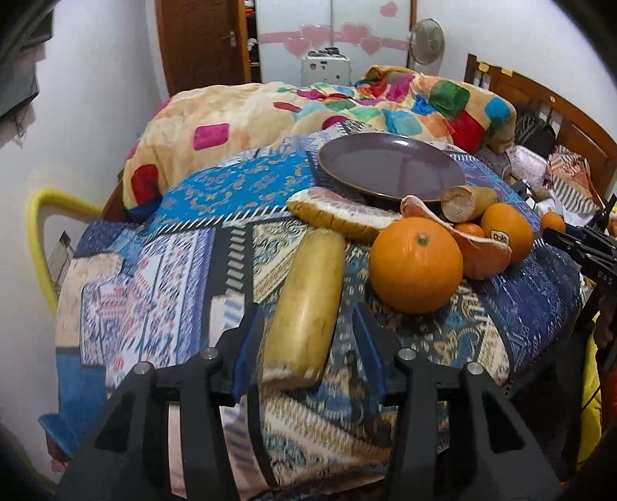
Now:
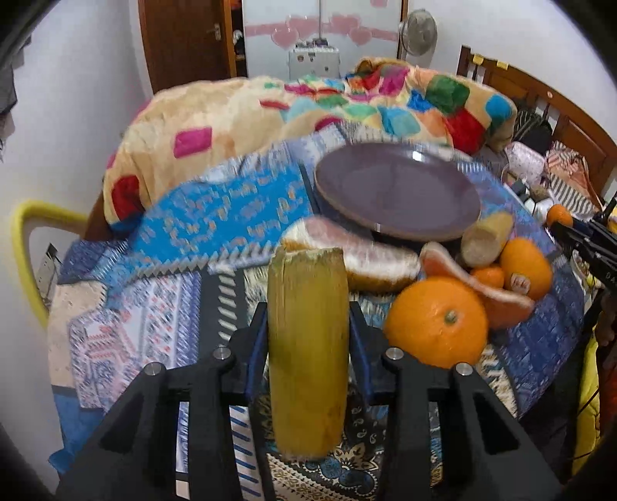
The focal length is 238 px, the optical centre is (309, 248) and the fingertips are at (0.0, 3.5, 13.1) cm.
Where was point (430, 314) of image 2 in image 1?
[404, 238]
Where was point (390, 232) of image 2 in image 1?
[380, 195]
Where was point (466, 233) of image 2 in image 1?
[446, 194]
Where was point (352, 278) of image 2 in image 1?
[344, 225]
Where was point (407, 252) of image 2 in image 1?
[393, 213]
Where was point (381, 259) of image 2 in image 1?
[369, 213]
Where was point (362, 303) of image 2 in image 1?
[353, 250]
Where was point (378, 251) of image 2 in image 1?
[367, 208]
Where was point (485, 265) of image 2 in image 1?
[464, 221]
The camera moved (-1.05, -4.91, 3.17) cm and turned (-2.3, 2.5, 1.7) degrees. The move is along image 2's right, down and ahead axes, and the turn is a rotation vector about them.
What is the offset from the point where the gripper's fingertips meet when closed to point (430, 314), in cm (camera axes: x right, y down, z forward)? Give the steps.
In image 1: (404, 238)
Lens distortion: too large to triangulate
Depth ≈ 10.9 cm
Right of the camera ≈ 6.3 cm
Down from the camera ≈ 3.5 cm
Offset = (right, down, depth) - fingertips = (6.3, 3.5, 10.9) - (0.0, 3.5, 13.1) = (6.3, 0.0, -2.2) cm
Would closing now pinch that exact spot? no
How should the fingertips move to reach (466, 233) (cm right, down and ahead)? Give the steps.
In image 1: (446, 194)
Lens distortion: too large to triangulate
Depth ≈ 15.9 cm
Right of the camera ≈ 12.5 cm
Down from the camera ≈ -1.2 cm
Offset = (right, down, depth) - fingertips = (12.5, -1.2, 15.9) - (0.0, 3.5, 13.1) = (12.5, -4.7, 2.8) cm
Would closing now pinch that exact spot? no
